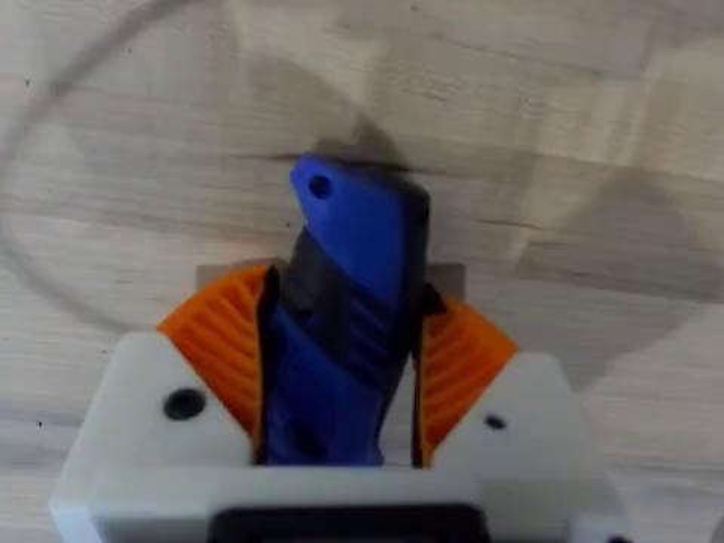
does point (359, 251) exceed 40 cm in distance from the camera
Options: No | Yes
No
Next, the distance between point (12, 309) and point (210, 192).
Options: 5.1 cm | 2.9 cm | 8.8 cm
8.8 cm
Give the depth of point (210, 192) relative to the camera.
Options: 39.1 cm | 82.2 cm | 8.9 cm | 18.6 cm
18.6 cm
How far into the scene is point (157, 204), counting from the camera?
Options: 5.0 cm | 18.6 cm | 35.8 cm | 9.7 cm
18.6 cm
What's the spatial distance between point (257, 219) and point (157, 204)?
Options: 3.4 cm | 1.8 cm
3.4 cm
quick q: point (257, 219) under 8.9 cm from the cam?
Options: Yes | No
No
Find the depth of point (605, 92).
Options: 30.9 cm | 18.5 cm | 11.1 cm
18.5 cm
